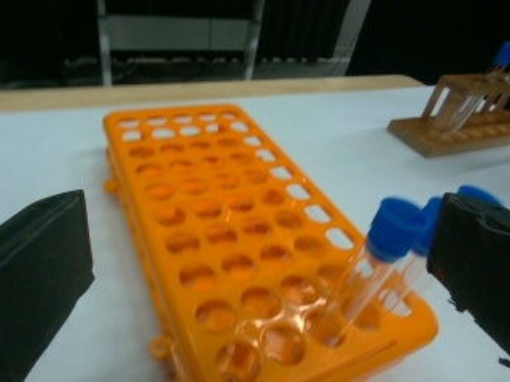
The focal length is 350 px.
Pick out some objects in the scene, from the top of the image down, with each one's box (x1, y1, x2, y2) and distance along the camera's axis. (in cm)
1. orange plastic test tube rack: [104, 105, 437, 382], 18.7 cm
2. test tube with blue cap: [309, 197, 430, 347], 10.8 cm

